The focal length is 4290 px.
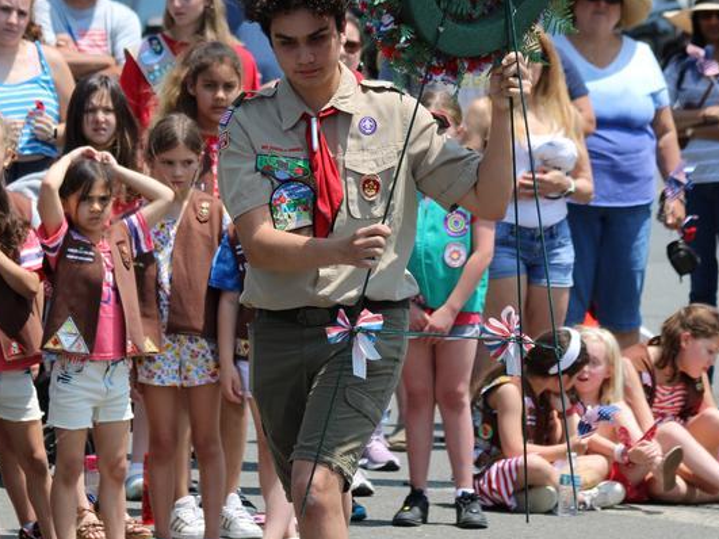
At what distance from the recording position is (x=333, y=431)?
12.2m

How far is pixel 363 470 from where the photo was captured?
1931 cm

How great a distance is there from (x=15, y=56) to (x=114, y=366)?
3523 millimetres

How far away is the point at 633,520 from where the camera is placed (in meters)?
17.7

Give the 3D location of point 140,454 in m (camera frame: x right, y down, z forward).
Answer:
(-0.93, 0.79, 18.29)

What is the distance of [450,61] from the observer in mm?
12293

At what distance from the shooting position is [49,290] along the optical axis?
1590 centimetres

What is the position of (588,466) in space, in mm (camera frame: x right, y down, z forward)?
(964, 830, 18143)

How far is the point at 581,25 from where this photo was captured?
20536 mm

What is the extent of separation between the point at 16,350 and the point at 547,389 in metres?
3.53

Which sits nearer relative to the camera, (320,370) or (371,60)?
(320,370)

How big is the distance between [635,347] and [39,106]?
9.79 ft

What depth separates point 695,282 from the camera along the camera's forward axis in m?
22.3

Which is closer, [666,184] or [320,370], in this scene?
[320,370]

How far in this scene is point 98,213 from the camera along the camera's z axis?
52.2ft

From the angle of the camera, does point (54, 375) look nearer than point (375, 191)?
No

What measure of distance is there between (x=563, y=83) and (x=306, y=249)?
292 inches

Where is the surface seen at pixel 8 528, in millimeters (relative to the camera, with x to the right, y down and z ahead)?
(-1408, 1042, 17237)

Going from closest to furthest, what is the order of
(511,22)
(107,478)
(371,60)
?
(511,22) < (107,478) < (371,60)

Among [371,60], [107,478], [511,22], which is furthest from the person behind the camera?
[371,60]

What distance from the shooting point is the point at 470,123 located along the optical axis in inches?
726

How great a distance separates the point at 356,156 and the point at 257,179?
296mm

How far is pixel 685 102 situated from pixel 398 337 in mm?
10181
